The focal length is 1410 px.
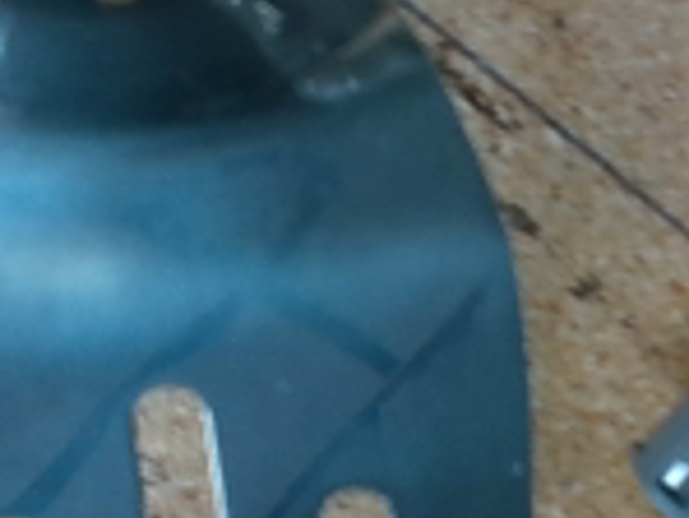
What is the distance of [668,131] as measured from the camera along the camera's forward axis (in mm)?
169

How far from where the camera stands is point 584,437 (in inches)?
7.27

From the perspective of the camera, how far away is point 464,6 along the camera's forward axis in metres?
0.17

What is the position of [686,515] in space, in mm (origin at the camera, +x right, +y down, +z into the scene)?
(37, 27, 152)

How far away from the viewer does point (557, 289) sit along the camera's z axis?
177mm

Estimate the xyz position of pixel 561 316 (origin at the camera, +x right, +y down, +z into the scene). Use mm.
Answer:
(27, 7, 178)

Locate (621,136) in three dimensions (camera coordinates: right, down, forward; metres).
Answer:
(0.033, -0.015, 0.169)

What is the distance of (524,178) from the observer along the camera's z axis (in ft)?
0.56

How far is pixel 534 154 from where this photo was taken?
0.560 ft

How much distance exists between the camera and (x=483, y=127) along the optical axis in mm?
170

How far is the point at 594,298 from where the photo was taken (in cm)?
17.7

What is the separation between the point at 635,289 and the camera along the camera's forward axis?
0.18 m
